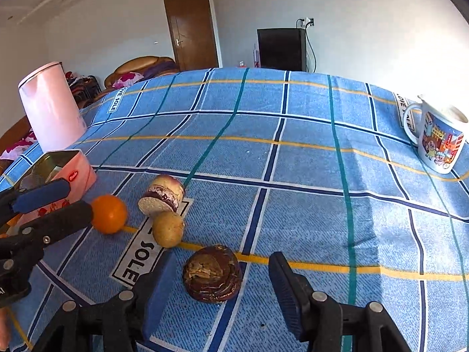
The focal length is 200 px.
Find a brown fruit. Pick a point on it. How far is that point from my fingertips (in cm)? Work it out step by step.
Where the fingertips would meet: pixel (222, 259), depth ~ 12.9 cm
Brown fruit: pixel (213, 274), depth ~ 11.2 cm
Ahead = object depth - fingertip depth = 11.2 - 12.9 = -1.7 cm
Right of the fingertips ~ -0.6 cm
Down from the fingertips ~ 0.4 cm
Straight-line distance = sqrt(ahead**2 + right**2 + down**2) = sqrt((-1.7)**2 + (-0.6)**2 + 0.4**2) = 1.8 cm
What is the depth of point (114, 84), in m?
2.69
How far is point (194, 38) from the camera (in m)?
3.11
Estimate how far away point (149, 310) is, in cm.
7.1
